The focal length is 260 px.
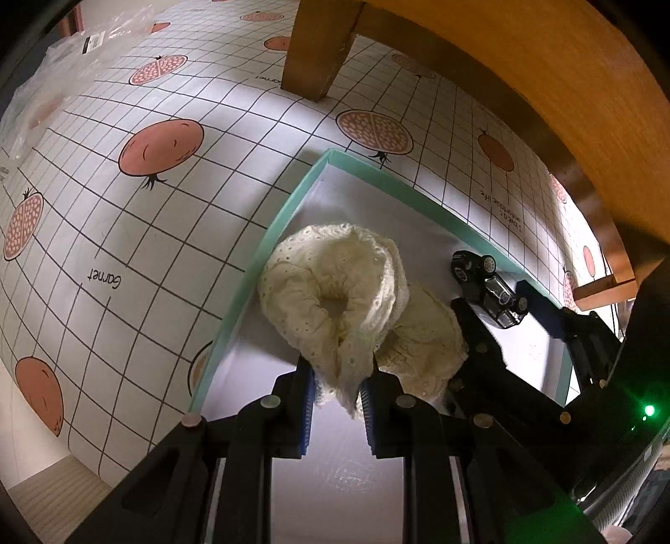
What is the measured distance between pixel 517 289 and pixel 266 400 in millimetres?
180

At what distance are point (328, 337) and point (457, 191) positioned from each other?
0.185 meters

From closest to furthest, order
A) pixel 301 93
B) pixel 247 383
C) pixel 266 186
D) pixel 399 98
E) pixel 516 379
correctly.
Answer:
pixel 516 379, pixel 247 383, pixel 266 186, pixel 301 93, pixel 399 98

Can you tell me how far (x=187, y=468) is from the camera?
0.046m

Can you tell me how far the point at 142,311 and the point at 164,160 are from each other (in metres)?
0.107

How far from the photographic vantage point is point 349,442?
0.420ft

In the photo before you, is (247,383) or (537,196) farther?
(537,196)

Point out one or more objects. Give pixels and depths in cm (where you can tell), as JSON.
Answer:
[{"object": "car", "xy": [485, 285], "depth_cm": 14.7}, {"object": "cream lace cloth", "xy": [335, 293]}, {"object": "clear plastic bag", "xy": [50, 75]}]

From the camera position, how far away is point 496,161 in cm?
24.3

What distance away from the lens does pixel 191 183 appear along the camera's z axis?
5.50 inches

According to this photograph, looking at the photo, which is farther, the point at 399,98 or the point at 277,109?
the point at 399,98

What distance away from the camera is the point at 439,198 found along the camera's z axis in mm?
191

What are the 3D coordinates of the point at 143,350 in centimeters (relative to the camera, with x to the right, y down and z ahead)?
(-10.7, 3.6, 11.2)

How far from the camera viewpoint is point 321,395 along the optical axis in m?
0.105

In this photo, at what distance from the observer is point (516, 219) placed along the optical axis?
8.84 inches

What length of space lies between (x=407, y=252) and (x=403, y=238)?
0.010m

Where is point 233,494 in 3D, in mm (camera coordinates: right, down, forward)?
(-23, 47, 41)

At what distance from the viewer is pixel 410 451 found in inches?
2.26
